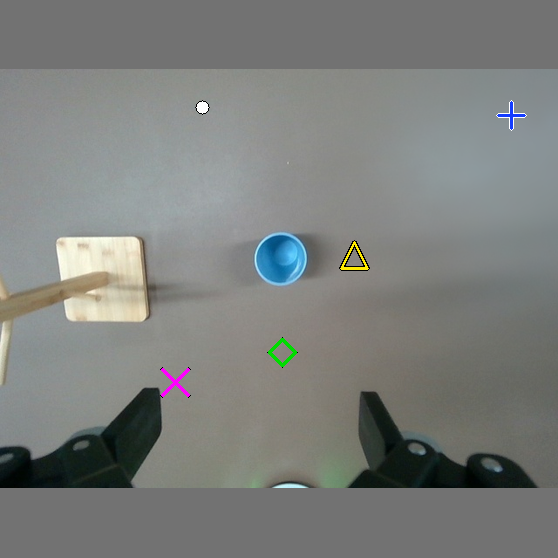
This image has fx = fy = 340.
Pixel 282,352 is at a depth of 26in.
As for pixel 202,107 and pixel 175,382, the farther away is pixel 175,382.
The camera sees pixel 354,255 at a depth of 24in.
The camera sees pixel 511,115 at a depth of 22in.
